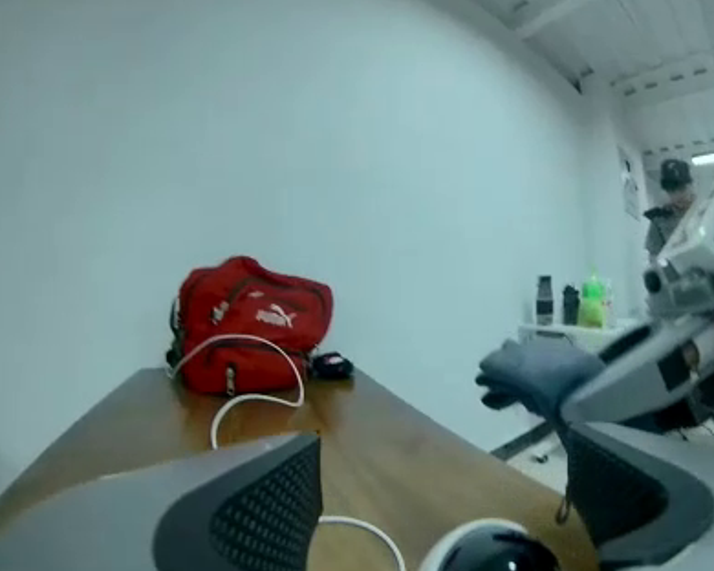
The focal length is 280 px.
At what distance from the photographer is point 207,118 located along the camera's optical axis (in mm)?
794

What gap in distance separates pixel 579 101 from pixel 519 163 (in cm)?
143.3

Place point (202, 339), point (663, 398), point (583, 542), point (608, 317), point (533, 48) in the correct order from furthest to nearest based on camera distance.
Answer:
point (533, 48)
point (608, 317)
point (202, 339)
point (583, 542)
point (663, 398)

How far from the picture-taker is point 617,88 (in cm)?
160.0

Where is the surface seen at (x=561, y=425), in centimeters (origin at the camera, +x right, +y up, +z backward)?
(11.0, -8.1, -11.6)

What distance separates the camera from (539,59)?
1451mm

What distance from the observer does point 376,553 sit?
6.78 inches

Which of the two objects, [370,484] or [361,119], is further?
[361,119]

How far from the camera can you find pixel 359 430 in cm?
39.6

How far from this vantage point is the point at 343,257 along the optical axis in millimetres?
942

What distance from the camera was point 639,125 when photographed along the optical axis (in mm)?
1893

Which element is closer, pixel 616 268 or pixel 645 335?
pixel 645 335

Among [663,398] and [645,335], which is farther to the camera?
[645,335]

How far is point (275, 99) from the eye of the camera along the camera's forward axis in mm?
862

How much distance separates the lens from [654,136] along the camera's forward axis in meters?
1.94

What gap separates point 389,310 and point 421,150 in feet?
2.17

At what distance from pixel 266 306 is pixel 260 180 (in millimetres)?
436

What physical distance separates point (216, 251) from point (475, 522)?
0.87 m

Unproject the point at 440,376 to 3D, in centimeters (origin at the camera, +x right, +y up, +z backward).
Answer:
(32.9, -37.5, -105.9)

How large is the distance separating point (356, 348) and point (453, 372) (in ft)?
1.49

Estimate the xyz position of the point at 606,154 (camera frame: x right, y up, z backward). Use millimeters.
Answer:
(1900, 1120, -1509)

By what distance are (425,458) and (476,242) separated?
3.424 feet

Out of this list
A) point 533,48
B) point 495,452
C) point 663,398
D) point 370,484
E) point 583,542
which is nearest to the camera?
point 663,398
